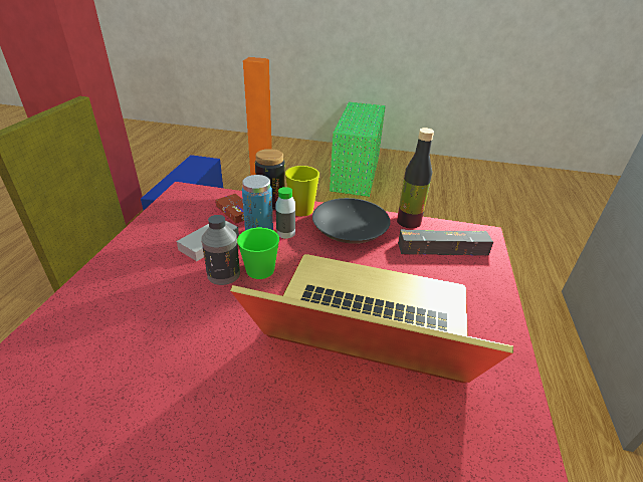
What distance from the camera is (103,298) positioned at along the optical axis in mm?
755

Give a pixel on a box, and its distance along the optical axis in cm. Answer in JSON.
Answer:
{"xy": [444, 242], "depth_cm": 88.4}

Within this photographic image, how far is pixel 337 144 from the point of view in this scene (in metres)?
2.794

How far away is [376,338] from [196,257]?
0.459m

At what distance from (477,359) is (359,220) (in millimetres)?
537

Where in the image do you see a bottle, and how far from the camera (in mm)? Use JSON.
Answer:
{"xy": [220, 252], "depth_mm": 752}

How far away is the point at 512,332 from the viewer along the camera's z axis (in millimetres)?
727

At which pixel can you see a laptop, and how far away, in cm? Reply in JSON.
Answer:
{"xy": [374, 331], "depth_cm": 51.2}

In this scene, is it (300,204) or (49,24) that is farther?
(49,24)

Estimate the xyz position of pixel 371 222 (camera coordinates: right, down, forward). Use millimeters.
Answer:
(119, -44, 984)

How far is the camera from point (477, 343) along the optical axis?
45.7 centimetres

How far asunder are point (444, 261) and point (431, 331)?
0.445m

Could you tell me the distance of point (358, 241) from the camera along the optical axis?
0.879 m

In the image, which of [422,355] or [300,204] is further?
[300,204]

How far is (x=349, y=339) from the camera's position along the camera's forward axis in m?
0.581

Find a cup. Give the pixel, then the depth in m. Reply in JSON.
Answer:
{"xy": [258, 260], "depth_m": 0.778}

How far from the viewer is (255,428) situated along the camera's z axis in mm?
566

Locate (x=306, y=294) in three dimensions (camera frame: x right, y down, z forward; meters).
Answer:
(-0.027, 0.100, 0.766)

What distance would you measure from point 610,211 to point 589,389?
78.7 cm

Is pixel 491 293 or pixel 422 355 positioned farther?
pixel 491 293

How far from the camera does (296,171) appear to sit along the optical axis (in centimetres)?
100.4
